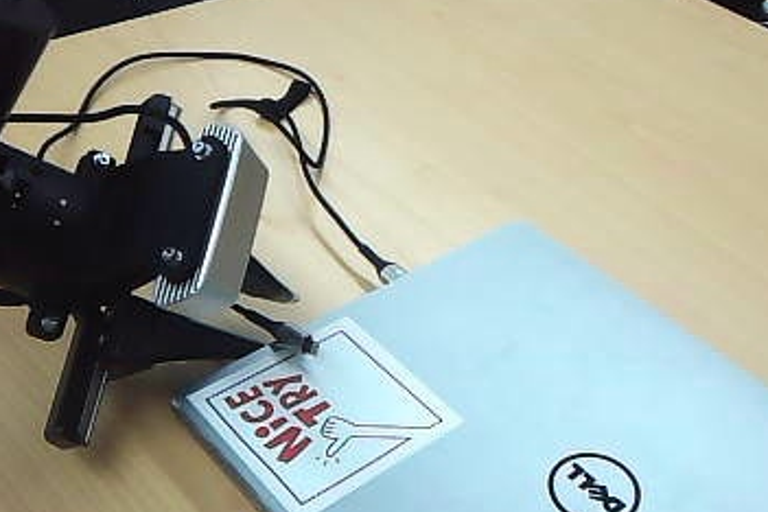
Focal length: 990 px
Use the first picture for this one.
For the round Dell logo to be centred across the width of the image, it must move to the left.
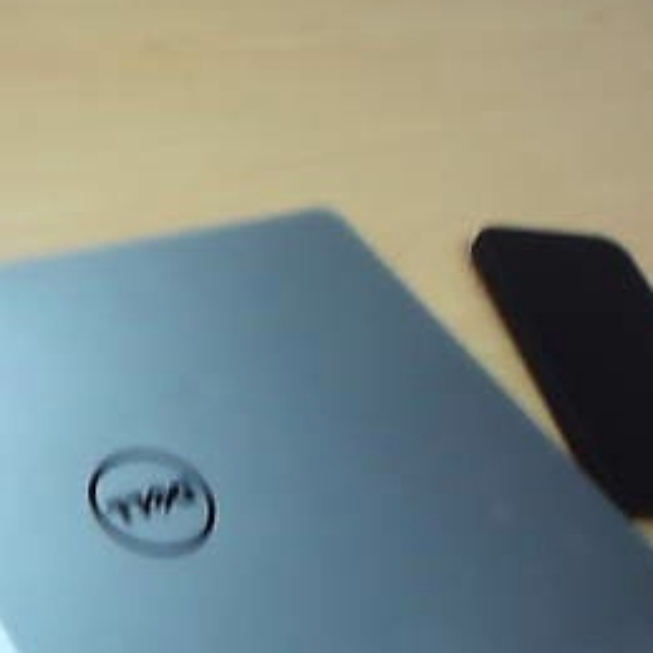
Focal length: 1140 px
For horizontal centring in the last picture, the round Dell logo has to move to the right.
